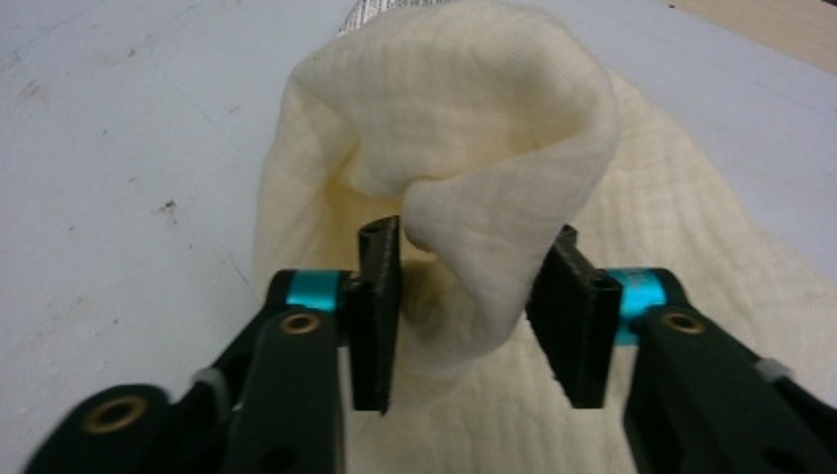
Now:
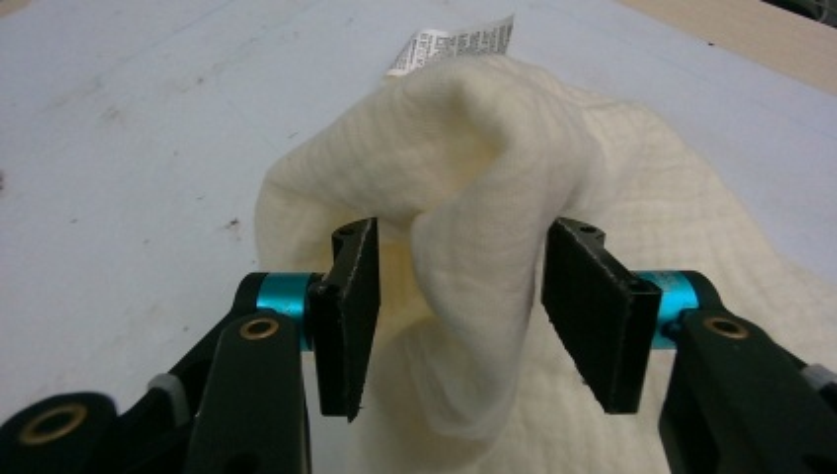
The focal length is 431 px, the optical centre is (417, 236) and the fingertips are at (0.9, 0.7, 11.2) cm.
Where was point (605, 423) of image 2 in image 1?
[566, 410]
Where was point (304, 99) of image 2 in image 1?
[247, 70]
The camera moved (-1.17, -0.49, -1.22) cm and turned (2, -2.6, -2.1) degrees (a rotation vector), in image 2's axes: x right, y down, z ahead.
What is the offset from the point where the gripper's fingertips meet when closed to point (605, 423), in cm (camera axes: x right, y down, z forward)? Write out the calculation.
Match in image 1: (566, 410)
Lens distortion: small
Corrected for the turn = (566, 410) rotated by (-2, 2.6, 2.1) degrees = (584, 437)
Disparity in x = 584 - 605 = -21 px
Pixels from centre = 584 - 417 = 167 px
Depth = (focal length × move right - pixels from centre × move ahead) / disparity = (431 × (-1.17) - 167 × (-1.22)) / (-21) = (-504.27 - (-203.74)) / (-21) = -300.53 / (-21) = 14.3 cm
Right of the camera = (x - centre x) × depth / focal length = (605 - 417) × 14.3 / 431 = 6.2 cm
Down from the camera = (y - centre y) × depth / focal length = (423 - 236) × 14.3 / 431 = 6.2 cm
From the fingertips = (right, down, depth) - fingertips = (6.2, 6.2, 14.3) - (0.9, 0.7, 11.2) = (5.3, 5.5, 3.1) cm
Between the fingers? no
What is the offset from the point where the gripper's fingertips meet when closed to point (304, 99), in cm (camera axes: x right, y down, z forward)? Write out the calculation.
Match in image 1: (247, 70)
Lens distortion: small
Corrected for the turn = (247, 70) rotated by (-2, 2.6, 2.1) degrees = (277, 84)
Disparity in x = 277 - 304 = -27 px
Pixels from centre = 277 - 417 = -140 px
Depth = (focal length × move right - pixels from centre × move ahead) / disparity = (431 × (-1.17) - (-140) × (-1.22)) / (-27) = (-504.27 - 170.8) / (-27) = -675.07 / (-27) = 25.0 cm
Right of the camera = (x - centre x) × depth / focal length = (304 - 417) × 25.0 / 431 = -6.6 cm
Down from the camera = (y - centre y) × depth / focal length = (99 - 236) × 25.0 / 431 = -7.9 cm
From the fingertips = (right, down, depth) - fingertips = (-6.6, -7.9, 25.0) - (0.9, 0.7, 11.2) = (-7.5, -8.6, 13.8) cm
Between the fingers? no
